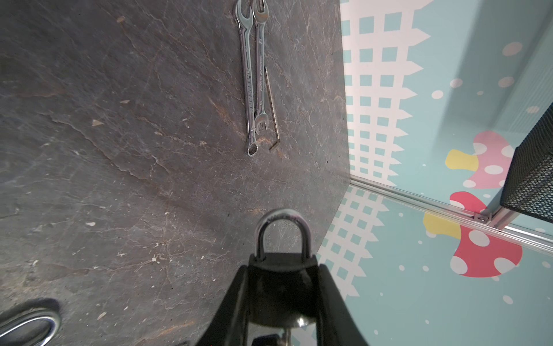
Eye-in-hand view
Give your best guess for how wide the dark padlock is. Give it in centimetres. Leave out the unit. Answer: 3.2
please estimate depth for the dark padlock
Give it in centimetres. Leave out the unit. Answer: 8.5
